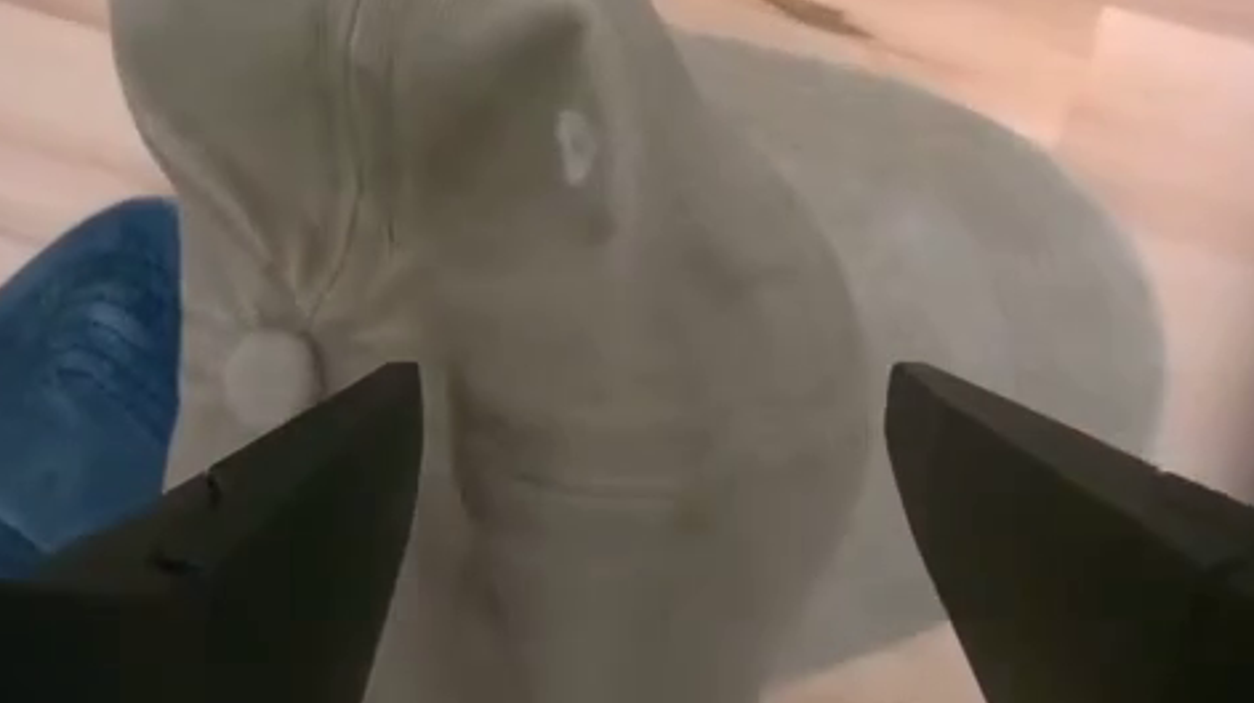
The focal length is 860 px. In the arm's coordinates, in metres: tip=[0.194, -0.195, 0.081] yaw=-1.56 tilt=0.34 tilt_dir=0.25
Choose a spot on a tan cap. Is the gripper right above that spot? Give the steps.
Tan cap: at (536, 248)
Spot straight below the gripper: (660, 319)
Offset right in the image ≈ -0.016 m
Offset up in the image ≈ 0.019 m
Image right, in the arm's axes = (cos(yaw), sin(yaw)) = (cos(-1.56), sin(-1.56)) = (0.011, -1.000)
Image up, in the arm's axes = (-sin(yaw), cos(yaw)) = (1.000, 0.011)
Move = offset right * image right + offset up * image up = -0.016 * (0.011, -1.000) + 0.019 * (1.000, 0.011) = (0.019, 0.016) m
Target = tip + move = (0.194, -0.195) + (0.019, 0.016) = (0.213, -0.179) m
Distance to move = sqrt(0.019^2 + 0.016^2) = 0.025 m
Lined up (within 0.02 m)? 0.025 >= 0.02, so no
